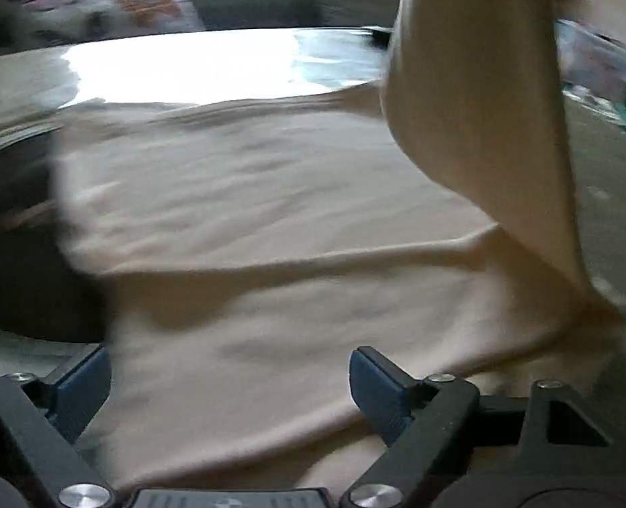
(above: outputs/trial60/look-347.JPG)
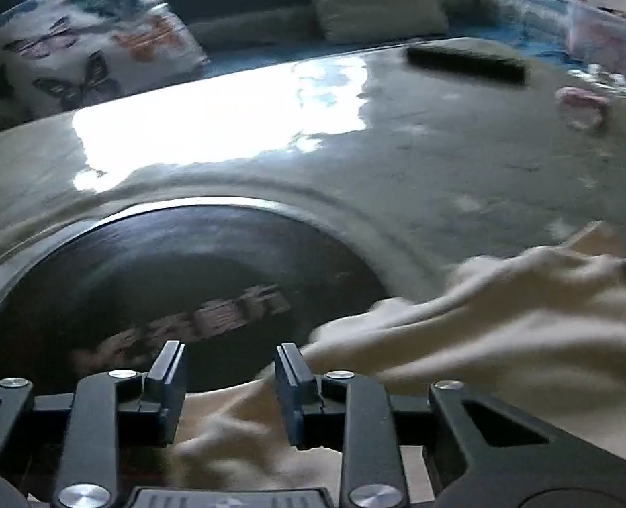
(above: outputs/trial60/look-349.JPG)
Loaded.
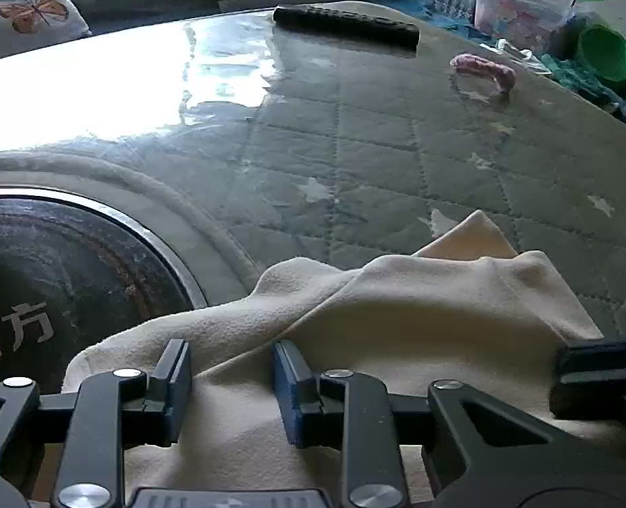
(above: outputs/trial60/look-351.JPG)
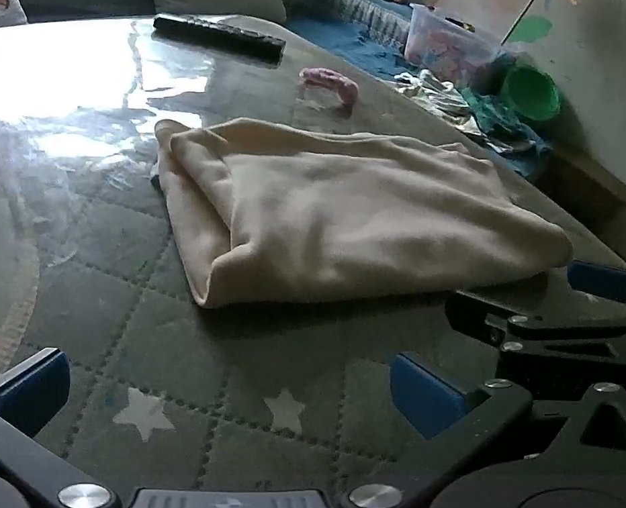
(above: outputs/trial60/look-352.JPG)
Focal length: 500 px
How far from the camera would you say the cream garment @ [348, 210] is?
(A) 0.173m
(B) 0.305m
(B)
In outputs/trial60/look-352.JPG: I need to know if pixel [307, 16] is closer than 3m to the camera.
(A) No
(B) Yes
(B)
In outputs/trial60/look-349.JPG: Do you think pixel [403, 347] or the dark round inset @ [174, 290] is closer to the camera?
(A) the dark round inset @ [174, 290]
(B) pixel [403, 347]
(B)
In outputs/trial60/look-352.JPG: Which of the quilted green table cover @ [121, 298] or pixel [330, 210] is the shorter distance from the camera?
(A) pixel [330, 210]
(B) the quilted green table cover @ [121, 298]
(B)
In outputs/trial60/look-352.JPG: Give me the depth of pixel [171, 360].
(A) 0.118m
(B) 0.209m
(B)
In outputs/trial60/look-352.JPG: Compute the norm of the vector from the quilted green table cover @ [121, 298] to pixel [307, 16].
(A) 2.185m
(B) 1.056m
(A)
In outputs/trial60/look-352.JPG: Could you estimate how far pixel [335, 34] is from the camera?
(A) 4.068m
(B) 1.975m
(B)
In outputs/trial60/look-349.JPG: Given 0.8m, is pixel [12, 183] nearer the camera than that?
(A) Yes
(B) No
(A)
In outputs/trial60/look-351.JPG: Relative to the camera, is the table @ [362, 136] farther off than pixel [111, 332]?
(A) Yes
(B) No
(A)
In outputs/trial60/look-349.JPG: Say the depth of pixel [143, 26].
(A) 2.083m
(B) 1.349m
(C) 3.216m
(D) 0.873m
(B)
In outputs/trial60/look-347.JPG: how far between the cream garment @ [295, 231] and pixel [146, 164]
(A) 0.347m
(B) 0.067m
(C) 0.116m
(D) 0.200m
(C)
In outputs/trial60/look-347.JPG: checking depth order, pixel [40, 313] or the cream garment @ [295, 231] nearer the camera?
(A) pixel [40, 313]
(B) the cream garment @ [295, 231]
(A)
